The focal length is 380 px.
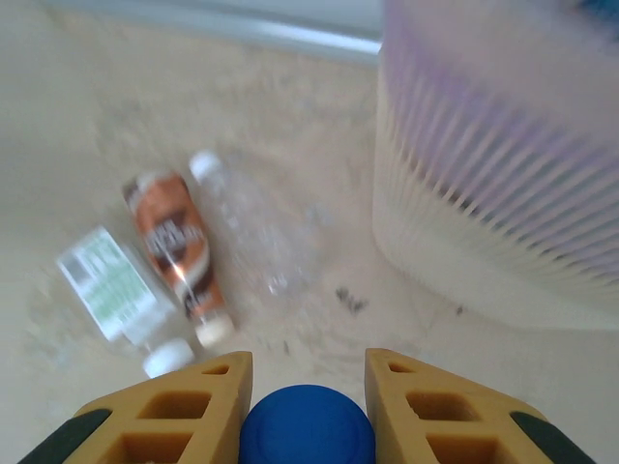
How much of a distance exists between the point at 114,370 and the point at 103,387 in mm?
17

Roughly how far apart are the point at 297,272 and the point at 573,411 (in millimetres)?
263

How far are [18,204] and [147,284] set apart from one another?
0.209 metres

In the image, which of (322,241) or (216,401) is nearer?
(216,401)

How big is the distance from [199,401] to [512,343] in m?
0.341

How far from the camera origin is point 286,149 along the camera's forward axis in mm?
415

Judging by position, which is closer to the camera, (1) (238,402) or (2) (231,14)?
(1) (238,402)

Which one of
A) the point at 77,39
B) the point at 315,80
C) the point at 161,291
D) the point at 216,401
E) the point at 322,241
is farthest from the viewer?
the point at 77,39

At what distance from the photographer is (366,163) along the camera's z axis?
1.322 ft

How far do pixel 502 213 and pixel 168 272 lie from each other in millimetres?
270

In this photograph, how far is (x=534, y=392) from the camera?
324 millimetres

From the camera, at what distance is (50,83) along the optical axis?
1.533 feet

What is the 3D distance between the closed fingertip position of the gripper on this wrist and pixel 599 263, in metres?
0.129

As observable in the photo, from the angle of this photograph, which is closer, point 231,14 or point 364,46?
point 364,46

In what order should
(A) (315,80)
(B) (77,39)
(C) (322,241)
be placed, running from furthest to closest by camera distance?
(B) (77,39) → (A) (315,80) → (C) (322,241)

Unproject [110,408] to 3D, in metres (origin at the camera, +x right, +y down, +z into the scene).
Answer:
(-0.034, 0.031, 0.065)

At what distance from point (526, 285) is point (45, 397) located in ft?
1.349

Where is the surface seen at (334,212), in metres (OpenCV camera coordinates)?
(0.027, -0.018, 0.388)

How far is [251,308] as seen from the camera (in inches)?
14.31

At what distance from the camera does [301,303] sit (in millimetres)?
362

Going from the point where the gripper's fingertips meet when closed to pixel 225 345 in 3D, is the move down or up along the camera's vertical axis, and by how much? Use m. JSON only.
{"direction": "down", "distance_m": 0.074}

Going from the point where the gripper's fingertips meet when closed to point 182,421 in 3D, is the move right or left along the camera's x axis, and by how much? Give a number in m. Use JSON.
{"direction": "left", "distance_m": 0.021}

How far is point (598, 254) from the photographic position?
144mm

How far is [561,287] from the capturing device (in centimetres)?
19.2

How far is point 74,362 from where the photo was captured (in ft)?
1.178

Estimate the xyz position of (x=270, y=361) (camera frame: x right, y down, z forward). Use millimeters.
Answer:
(-34, 120, 347)

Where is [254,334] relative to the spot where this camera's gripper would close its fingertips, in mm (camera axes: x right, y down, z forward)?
(-50, 65, 262)
